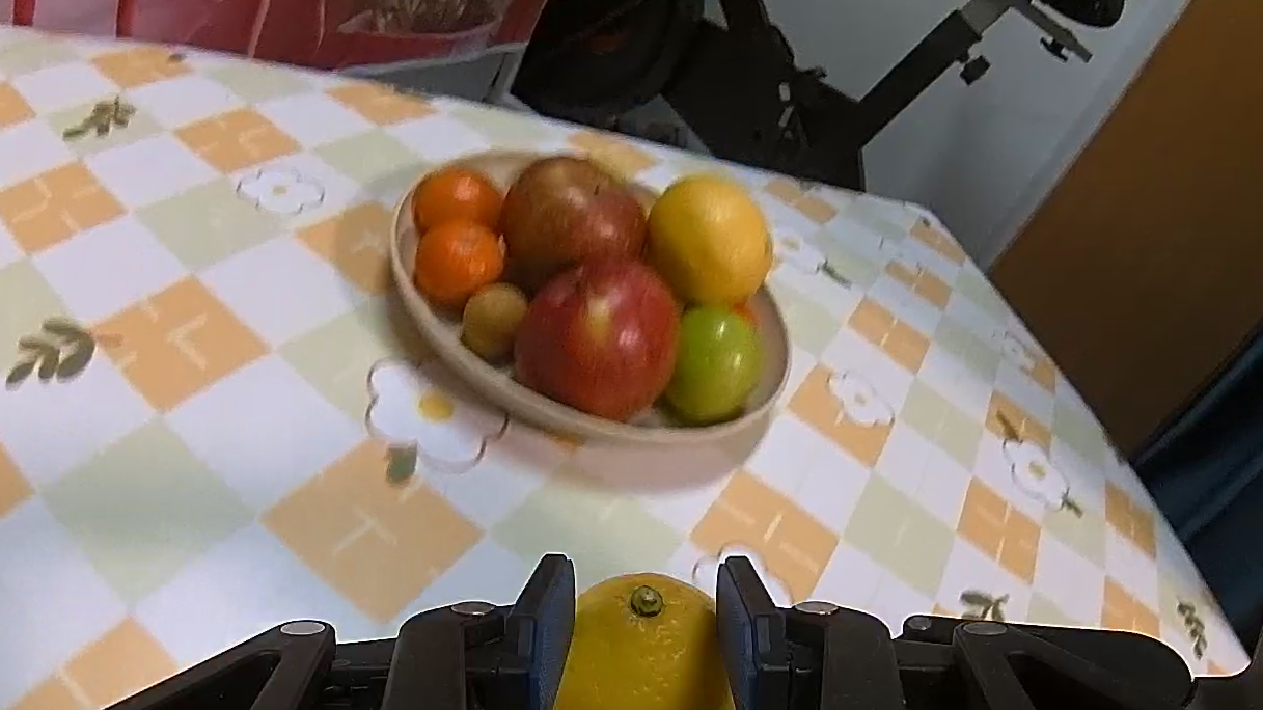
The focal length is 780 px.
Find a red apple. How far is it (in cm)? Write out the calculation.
Pixel: (596, 344)
Edge pixels: (573, 406), (633, 260)
Size in the image = sqrt((633 - 573)^2 + (406 - 260)^2) = 158 px
Physical size: about 6.1 cm
Depth = focal length * physical size / size in the image = 780 * 6.1 / 158 = 30.1 cm
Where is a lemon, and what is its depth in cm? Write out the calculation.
Pixel: (706, 226)
Edge pixels: (666, 189), (753, 293)
Size in the image = sqrt((753 - 666)^2 + (293 - 189)^2) = 136 px
Physical size: about 6.0 cm
Depth = focal length * physical size / size in the image = 780 * 6.0 / 136 = 34.4 cm
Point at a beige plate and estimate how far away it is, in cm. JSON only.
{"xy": [440, 330], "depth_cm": 28.6}
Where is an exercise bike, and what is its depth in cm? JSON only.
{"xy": [625, 34], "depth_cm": 131.6}
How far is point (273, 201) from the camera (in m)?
0.330
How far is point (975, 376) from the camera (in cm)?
50.1
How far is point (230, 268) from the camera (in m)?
0.291
